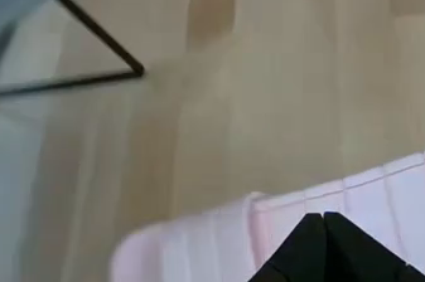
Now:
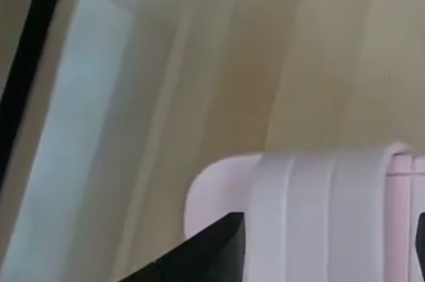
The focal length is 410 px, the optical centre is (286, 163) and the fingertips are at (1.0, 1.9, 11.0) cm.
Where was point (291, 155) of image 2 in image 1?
[187, 215]
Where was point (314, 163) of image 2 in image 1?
[202, 216]
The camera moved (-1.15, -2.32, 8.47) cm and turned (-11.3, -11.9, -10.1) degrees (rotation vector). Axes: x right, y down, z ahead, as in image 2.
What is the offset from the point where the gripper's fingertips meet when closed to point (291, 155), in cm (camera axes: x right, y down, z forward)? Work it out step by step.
Same point in image 1: (187, 215)
Lens distortion: small
Corrected for the turn = (187, 215) rotated by (11.3, 11.9, 10.1) degrees = (274, 123)
Shift in y = 123 - 155 = -32 px
Pixels from centre = 123 - 163 = -40 px
Depth = (focal length * move down - pixels from centre * move ahead) / shift = (410 * (-2.32) - (-40) * 8.47) / (-32) = (-951.2 - (-338.8)) / (-32) = -612.4 / (-32) = 19.1 cm
Right of the camera = (x - centre x) * depth / focal length = (291 - 286) * 19.1 / 410 = 0.2 cm
Down from the camera = (y - centre y) * depth / focal length = (155 - 163) * 19.1 / 410 = -0.4 cm
From the fingertips = (right, down, depth) - fingertips = (0.2, -0.4, 19.1) - (1.0, 1.9, 11.0) = (-0.8, -2.3, 8.1) cm
Between the fingers? no
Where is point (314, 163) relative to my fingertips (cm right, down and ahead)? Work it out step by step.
Same point in image 1: (202, 216)
Lens distortion: small
Corrected for the turn = (202, 216) rotated by (11.3, 11.9, 10.1) degrees = (288, 127)
Shift in y = 127 - 163 = -36 px
Pixels from centre = 127 - 163 = -36 px
Depth = (focal length * move down - pixels from centre * move ahead) / shift = (410 * (-2.32) - (-36) * 8.47) / (-36) = (-951.2 - (-304.92)) / (-36) = -646.28 / (-36) = 18.0 cm
Right of the camera = (x - centre x) * depth / focal length = (314 - 286) * 18.0 / 410 = 1.2 cm
Down from the camera = (y - centre y) * depth / focal length = (163 - 163) * 18.0 / 410 = 0.0 cm
From the fingertips = (right, down, depth) - fingertips = (1.2, 0.0, 18.0) - (1.0, 1.9, 11.0) = (0.2, -1.9, 7.0) cm
Between the fingers? no
